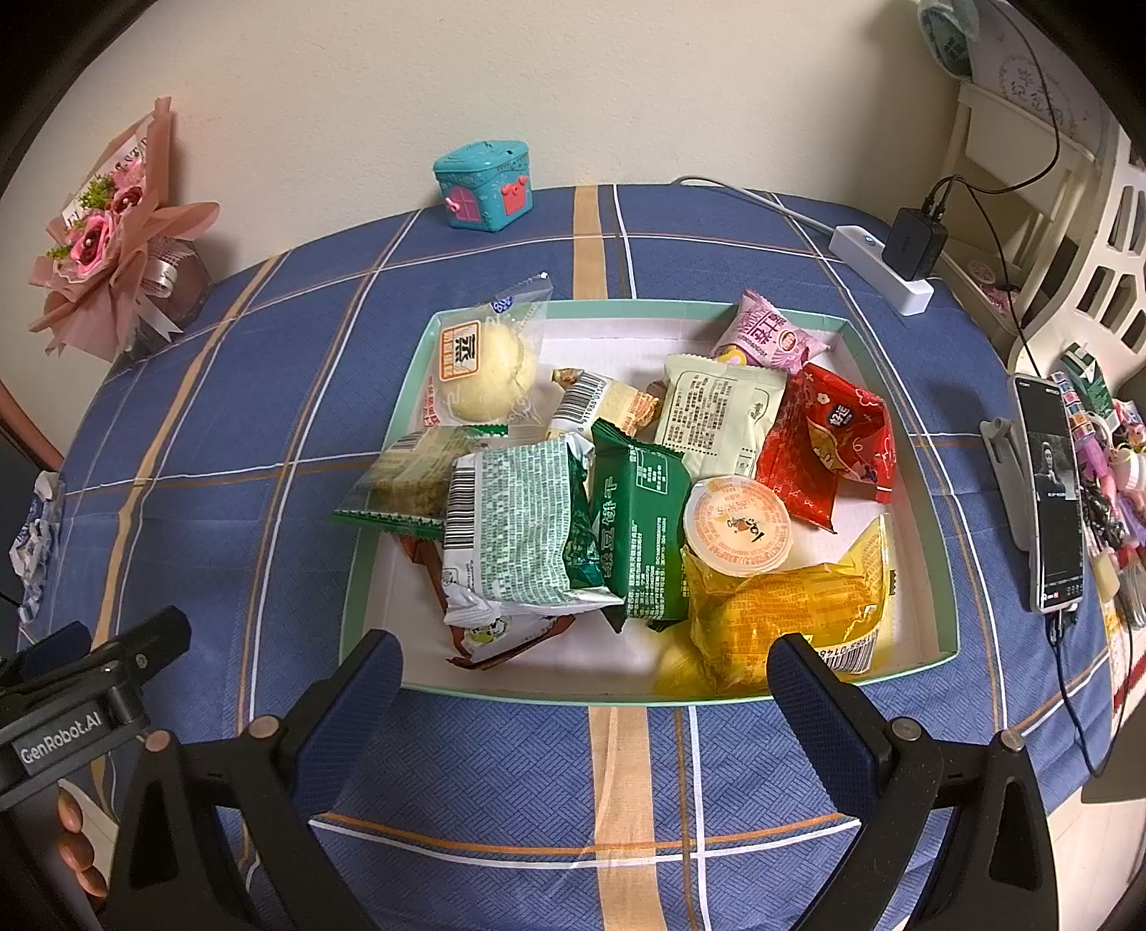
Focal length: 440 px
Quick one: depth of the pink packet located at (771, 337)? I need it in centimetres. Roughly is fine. 22 cm
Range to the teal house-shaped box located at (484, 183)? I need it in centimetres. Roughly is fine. 32 cm
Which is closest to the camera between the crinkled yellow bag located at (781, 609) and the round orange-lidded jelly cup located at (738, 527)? the crinkled yellow bag
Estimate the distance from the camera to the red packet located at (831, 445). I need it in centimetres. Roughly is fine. 20 cm
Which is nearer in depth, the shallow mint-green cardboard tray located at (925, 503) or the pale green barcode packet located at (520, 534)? the pale green barcode packet
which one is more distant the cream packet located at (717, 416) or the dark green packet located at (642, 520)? the cream packet
